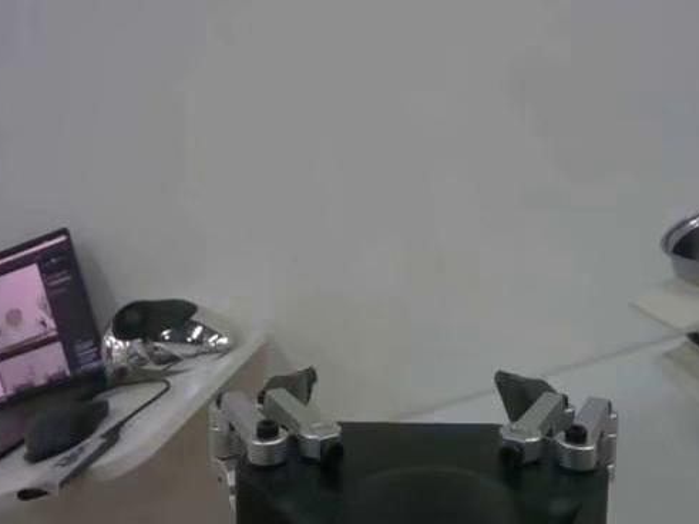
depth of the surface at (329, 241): 719 mm.
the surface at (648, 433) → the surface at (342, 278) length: 447 mm.
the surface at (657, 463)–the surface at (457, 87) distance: 515 mm.
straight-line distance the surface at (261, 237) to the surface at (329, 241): 108 mm.
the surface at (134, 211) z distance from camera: 770 mm.
